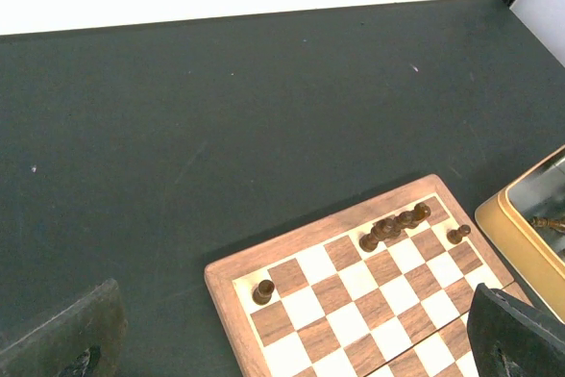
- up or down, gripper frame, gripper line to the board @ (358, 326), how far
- down by 19.5 centimeters
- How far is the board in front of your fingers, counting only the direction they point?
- 17.6 centimeters
